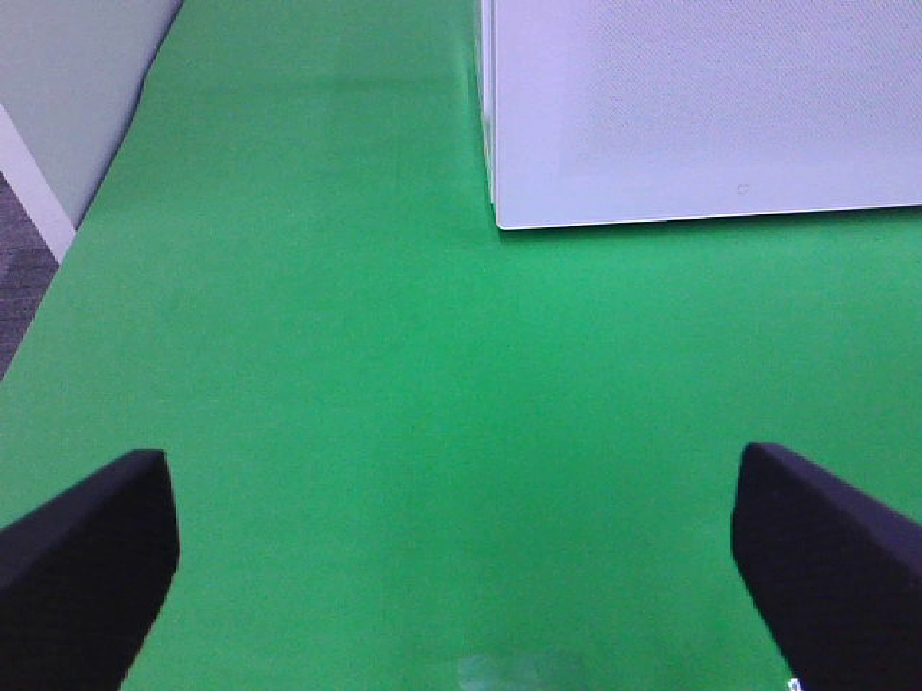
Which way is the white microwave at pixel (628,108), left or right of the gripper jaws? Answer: Right.
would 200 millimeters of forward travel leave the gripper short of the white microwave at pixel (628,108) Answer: Yes.
